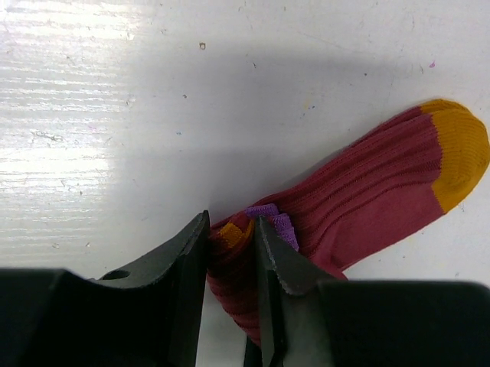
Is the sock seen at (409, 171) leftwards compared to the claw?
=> no
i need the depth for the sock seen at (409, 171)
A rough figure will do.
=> approx. 7 in
